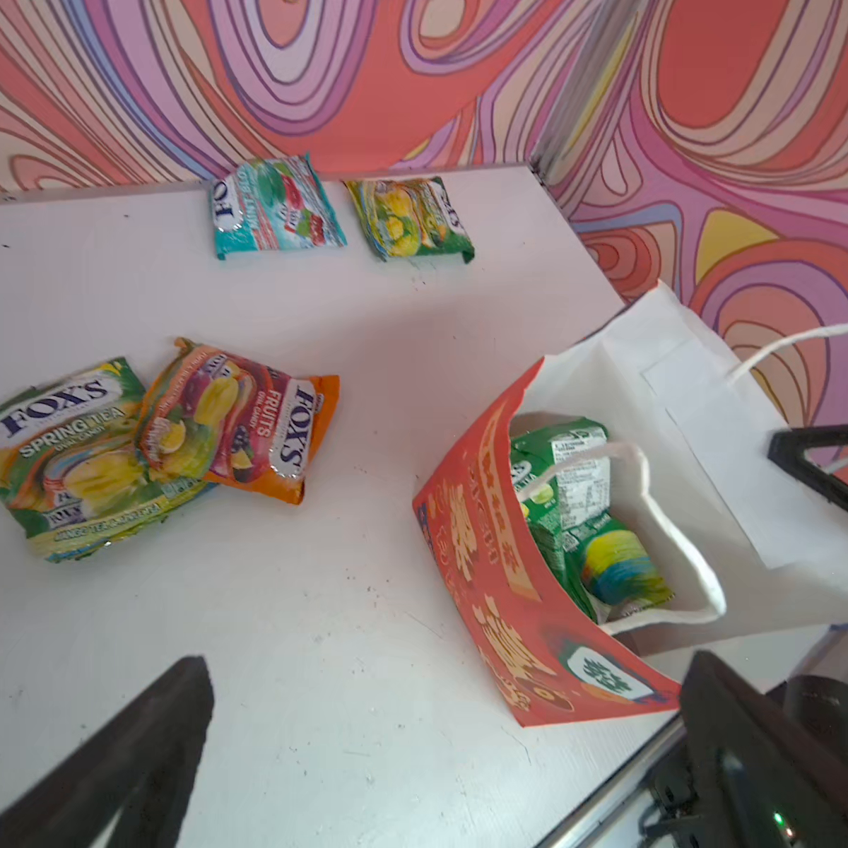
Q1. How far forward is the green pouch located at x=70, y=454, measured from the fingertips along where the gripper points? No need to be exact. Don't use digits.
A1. twenty-six centimetres

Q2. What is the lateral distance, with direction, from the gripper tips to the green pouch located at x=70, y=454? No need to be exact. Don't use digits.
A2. twenty-eight centimetres to the left

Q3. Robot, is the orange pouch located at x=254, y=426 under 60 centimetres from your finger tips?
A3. yes

